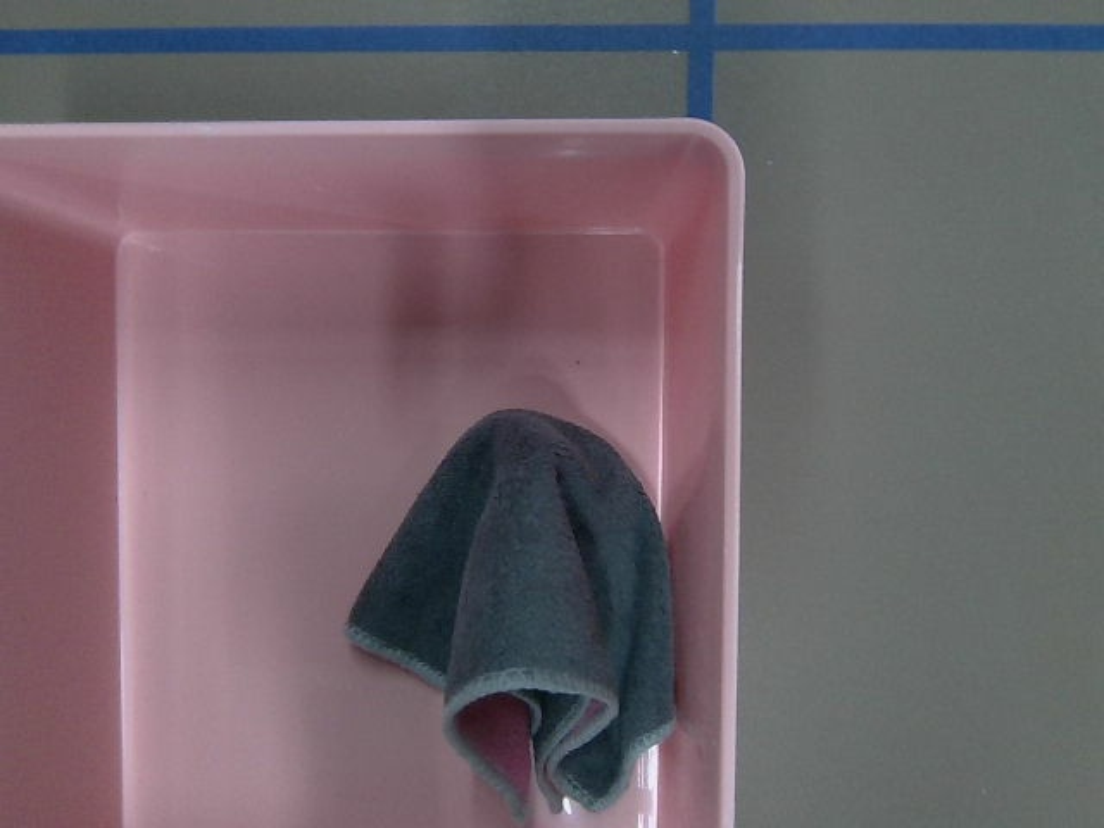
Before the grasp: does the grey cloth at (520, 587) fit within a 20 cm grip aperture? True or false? True.
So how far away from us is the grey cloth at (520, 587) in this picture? It's about 25.2 cm away.
